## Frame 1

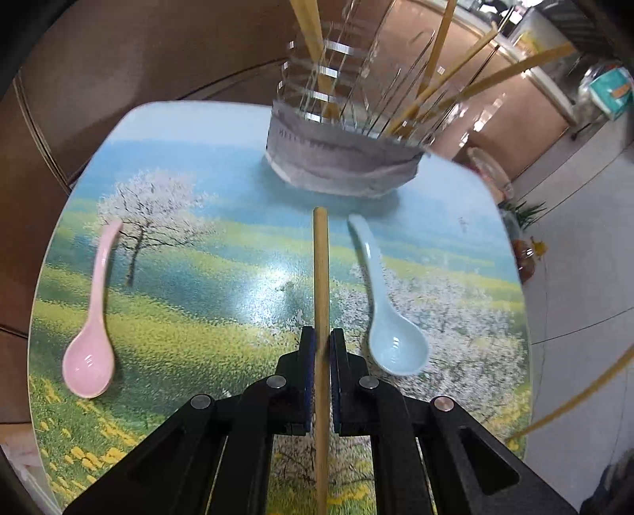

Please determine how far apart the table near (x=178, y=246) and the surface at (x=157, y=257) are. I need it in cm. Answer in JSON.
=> {"result_cm": 2.2}
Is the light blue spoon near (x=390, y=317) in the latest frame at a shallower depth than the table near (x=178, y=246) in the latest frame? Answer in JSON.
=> {"result": false}
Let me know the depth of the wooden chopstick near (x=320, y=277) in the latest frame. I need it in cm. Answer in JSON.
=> {"result_cm": 12.6}
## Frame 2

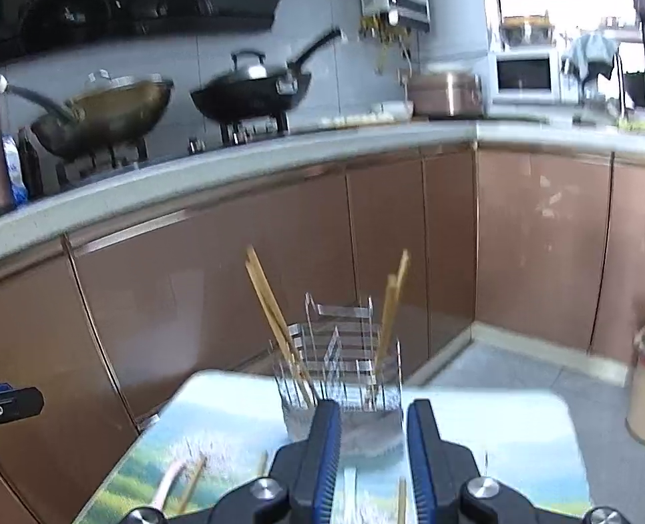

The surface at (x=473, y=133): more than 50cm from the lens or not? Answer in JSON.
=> {"result": true}
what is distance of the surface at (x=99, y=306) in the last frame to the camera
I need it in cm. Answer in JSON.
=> {"result_cm": 54.0}
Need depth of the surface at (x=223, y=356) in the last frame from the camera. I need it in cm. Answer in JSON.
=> {"result_cm": 70.7}
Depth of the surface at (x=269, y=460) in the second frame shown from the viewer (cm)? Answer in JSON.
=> {"result_cm": 46.1}
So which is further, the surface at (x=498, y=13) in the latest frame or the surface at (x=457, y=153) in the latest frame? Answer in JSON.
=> {"result": "surface at (x=498, y=13) in the latest frame"}
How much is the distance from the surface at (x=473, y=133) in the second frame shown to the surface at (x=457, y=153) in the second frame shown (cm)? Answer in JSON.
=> {"result_cm": 11.7}
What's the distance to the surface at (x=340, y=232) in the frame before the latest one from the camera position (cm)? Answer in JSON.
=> {"result_cm": 22.5}
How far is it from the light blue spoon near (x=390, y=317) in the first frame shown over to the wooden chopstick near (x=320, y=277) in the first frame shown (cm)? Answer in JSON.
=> {"result_cm": 10.8}
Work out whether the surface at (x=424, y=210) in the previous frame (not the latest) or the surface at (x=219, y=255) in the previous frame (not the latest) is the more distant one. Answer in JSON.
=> {"result": "surface at (x=424, y=210) in the previous frame (not the latest)"}
